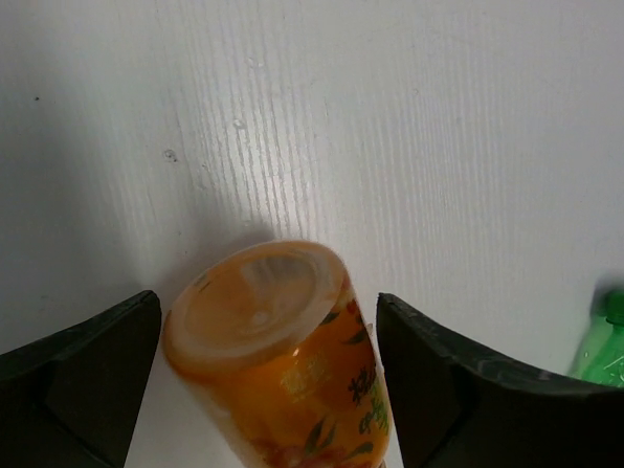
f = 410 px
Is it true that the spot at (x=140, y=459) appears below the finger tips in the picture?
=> yes
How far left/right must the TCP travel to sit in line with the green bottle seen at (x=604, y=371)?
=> 196 mm right
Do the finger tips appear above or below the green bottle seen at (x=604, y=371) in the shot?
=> above
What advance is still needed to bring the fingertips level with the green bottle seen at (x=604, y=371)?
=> 19 mm
